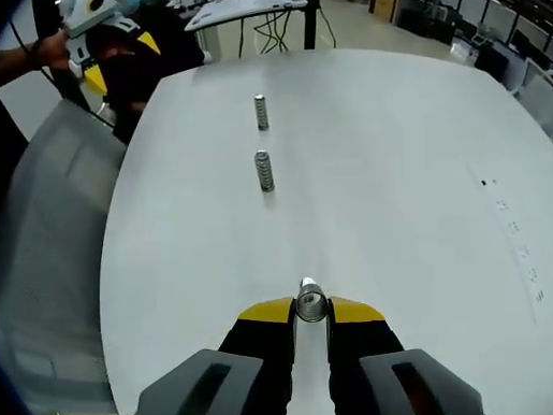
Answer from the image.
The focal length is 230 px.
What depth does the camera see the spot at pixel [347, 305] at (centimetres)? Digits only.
9.7
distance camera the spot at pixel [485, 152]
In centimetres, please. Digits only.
28.3
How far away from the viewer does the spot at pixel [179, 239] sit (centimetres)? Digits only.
25.0
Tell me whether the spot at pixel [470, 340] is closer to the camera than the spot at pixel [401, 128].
Yep
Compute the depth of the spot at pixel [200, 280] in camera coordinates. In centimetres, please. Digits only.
22.4
